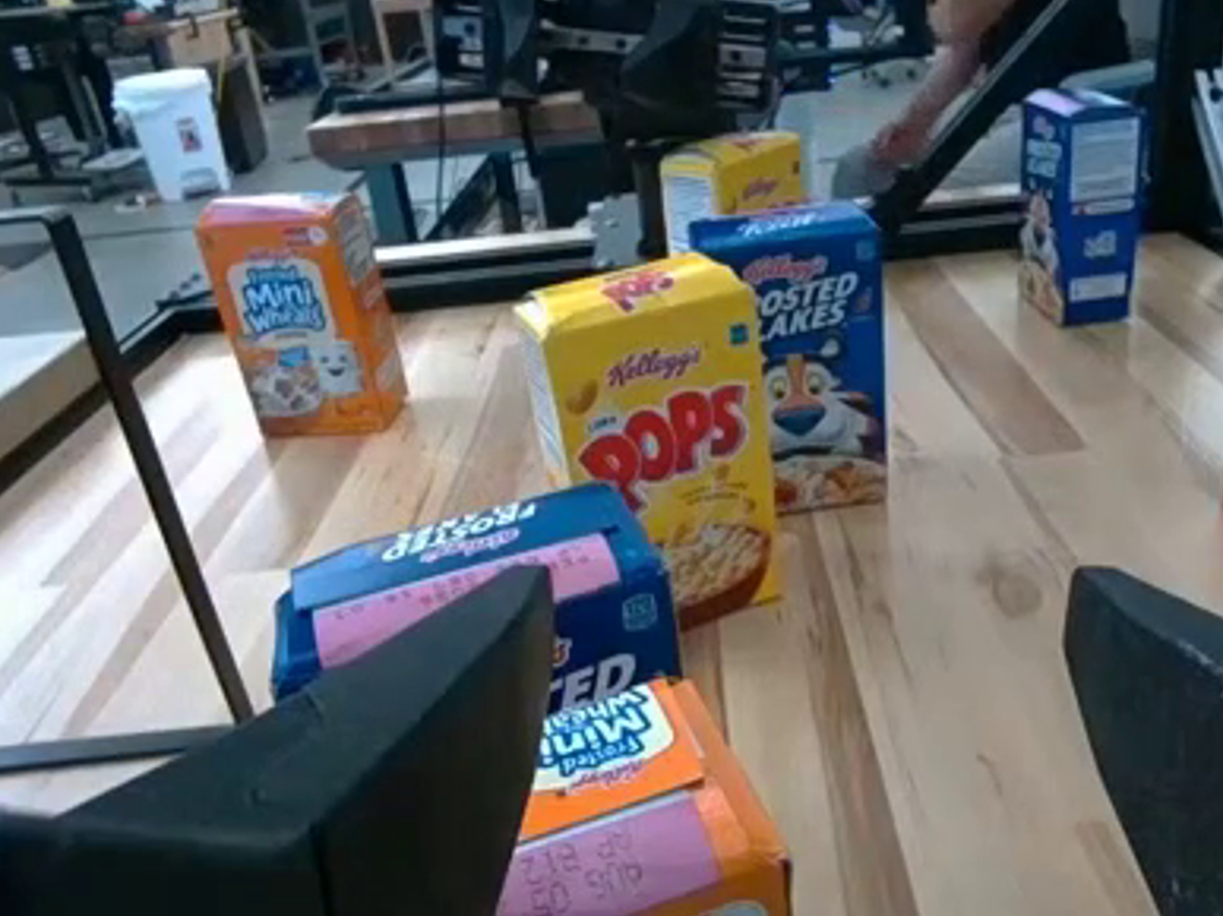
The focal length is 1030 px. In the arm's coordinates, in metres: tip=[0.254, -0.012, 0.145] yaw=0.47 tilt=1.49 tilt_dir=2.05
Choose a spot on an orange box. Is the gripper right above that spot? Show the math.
Orange box: pixel (614, 841)
Going straight down, the gripper lands: below the image
Gap right in the image ≈ -0.034 m
Gap up in the image ≈ 0.025 m
Image right, in the arm's axes = (cos(yaw), sin(yaw)) = (cos(0.47), sin(0.47)) = (0.892, 0.453)
Image up, in the arm's axes = (-sin(yaw), cos(yaw)) = (-0.453, 0.892)
Move = gap right × image right + gap up × image up = -0.034 × (0.892, 0.453) + 0.025 × (-0.453, 0.892) = (-0.042, 0.007) m
Target = tip + move = (0.254, -0.012) + (-0.042, 0.007) = (0.212, -0.005) m
Length of the move = √((-0.042)² + 0.007²) = 0.043 m
Lined up (within 0.02 m)? 0.043 ≥ 0.02, so no
